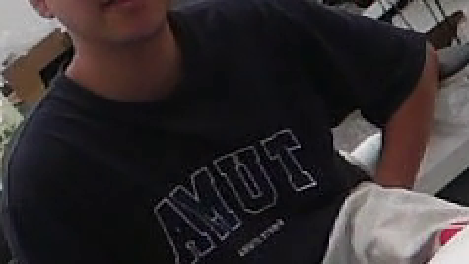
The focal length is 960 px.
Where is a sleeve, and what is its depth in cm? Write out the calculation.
Location: (363, 62)
Edges: (326, 100), (352, 13)
Apparent size = sqrt((352 - 326)**2 + (100 - 13)**2) = 91 px
Real size ~ 11.9 cm
Distance from the camera = focal length * real size / apparent size = 960 * 11.9 / 91 = 125.5 cm
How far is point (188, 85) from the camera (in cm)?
116.5
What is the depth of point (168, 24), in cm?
112.7
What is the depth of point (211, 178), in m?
1.169
